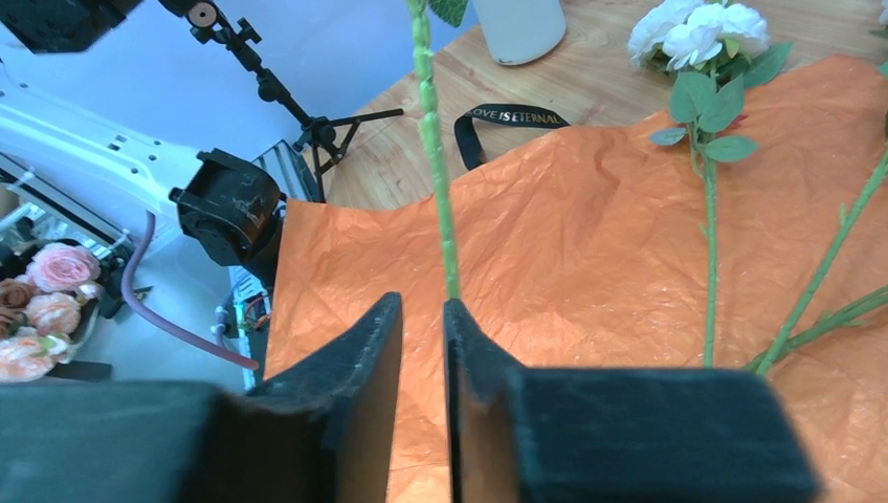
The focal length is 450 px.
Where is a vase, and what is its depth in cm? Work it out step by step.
Position in the image: (523, 23)
Opposite edges: (483, 32), (564, 32)
Size in the image = 564 - 483 = 81 px
True size ≈ 9.9 cm
Distance = focal length · true size / size in the image = 450 · 9.9 / 81 = 55.0 cm
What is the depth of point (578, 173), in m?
0.388
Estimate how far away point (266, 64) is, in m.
0.653
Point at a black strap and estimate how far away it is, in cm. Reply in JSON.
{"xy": [519, 115], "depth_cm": 49.1}
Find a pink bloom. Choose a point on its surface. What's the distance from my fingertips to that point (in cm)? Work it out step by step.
Where the fingertips would meet: at (421, 303), depth ≈ 14.9 cm
Pink bloom: at (63, 266), depth ≈ 65.2 cm
Ahead = object depth - fingertip depth = 65.2 - 14.9 = 50.3 cm
Right of the fingertips ≈ -54.6 cm
Down from the fingertips ≈ 0.8 cm
Straight-line distance = √(ahead² + right² + down²) = √(50.3² + (-54.6)² + 0.8²) = 74.2 cm
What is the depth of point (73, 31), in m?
0.250
